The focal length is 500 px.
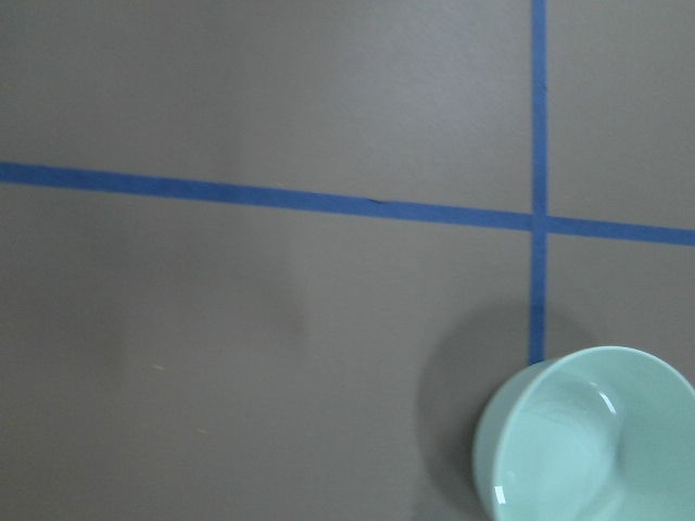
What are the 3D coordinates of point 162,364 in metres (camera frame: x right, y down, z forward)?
(-0.088, 0.048, 0.239)

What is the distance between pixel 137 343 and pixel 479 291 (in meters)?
0.18

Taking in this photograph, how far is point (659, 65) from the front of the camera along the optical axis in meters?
0.32

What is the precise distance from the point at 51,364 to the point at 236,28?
0.19 m

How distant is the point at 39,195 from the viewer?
23.5cm

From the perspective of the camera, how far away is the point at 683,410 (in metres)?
0.25

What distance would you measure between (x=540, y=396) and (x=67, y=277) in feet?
0.81

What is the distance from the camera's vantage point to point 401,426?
26.0 centimetres

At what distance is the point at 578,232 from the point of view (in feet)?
0.96

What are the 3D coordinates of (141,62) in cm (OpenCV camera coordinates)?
(-10.2, -10.0, 25.0)

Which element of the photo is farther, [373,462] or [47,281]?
[373,462]

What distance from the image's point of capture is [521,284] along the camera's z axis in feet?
0.92

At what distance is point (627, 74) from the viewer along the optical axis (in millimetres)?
309

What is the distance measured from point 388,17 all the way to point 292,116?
0.08 meters

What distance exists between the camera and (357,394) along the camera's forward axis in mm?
257

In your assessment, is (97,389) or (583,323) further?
(583,323)

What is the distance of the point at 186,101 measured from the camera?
25.3cm

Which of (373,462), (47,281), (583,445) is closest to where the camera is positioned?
(47,281)

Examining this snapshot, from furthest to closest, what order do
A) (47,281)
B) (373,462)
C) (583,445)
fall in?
(583,445) > (373,462) > (47,281)

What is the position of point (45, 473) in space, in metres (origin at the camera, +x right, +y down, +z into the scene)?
(-0.136, 0.095, 0.225)

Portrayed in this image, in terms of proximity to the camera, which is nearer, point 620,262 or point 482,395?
point 482,395

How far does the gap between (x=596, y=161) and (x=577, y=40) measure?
7.5 cm

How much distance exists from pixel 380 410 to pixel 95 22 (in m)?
0.24
